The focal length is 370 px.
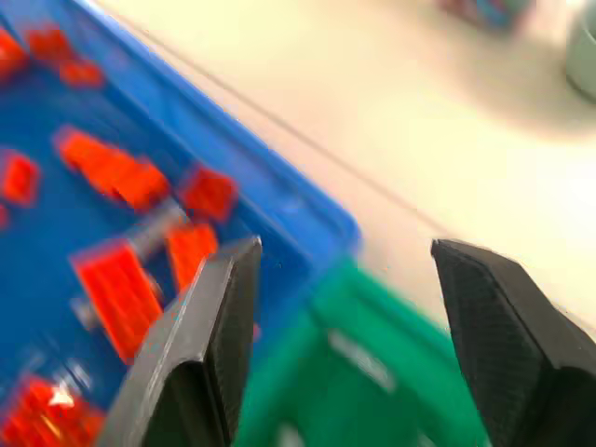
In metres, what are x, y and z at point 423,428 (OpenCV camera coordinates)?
(0.066, 0.105, 0.185)

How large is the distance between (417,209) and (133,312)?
0.624 feet

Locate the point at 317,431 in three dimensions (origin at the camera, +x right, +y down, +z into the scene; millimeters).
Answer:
(12, 105, 183)

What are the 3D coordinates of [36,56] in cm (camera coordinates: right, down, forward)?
(-21.0, -13.7, 29.8)

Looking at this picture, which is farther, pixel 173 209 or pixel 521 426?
pixel 173 209

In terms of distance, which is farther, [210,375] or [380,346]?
[380,346]

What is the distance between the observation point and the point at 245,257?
83 mm

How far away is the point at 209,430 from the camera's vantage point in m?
0.065

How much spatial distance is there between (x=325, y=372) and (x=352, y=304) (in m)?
0.039

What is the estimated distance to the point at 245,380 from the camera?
7.8 cm

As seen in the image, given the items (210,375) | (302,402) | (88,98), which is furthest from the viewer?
(88,98)

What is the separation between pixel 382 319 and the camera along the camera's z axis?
0.188 m

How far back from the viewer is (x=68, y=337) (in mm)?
199

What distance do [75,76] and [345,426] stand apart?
317 millimetres

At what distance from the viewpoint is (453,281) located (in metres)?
0.090

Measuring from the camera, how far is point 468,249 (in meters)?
0.086

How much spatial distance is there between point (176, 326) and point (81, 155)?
0.227 m

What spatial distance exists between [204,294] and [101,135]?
0.245 m

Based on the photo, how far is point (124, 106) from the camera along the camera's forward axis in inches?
10.99

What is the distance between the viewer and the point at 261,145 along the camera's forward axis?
205 millimetres

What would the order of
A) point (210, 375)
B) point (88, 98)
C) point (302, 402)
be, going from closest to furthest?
point (210, 375) → point (302, 402) → point (88, 98)

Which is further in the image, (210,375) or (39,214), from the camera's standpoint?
(39,214)
